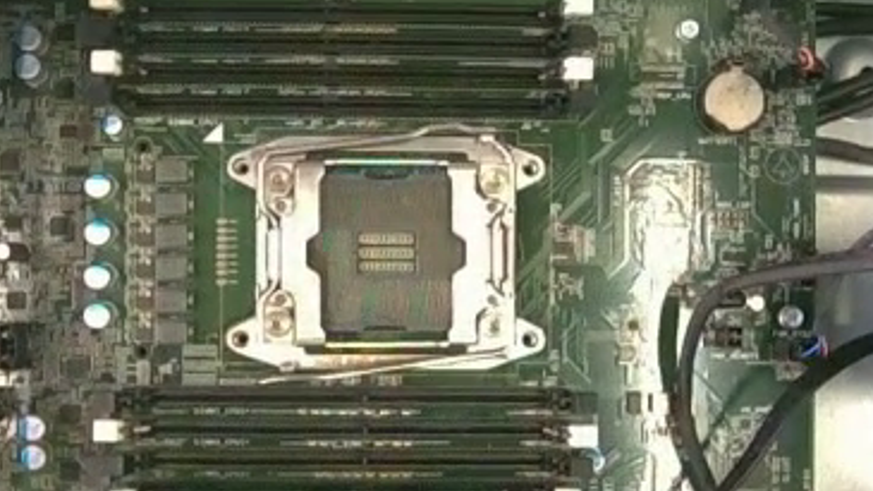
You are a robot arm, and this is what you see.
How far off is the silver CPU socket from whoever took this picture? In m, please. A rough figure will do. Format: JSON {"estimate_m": 0.31}
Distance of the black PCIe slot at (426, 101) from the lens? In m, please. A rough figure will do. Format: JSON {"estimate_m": 0.31}
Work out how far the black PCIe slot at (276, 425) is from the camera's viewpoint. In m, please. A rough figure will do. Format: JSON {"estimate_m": 0.31}
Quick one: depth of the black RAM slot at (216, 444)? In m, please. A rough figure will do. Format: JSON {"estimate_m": 0.31}
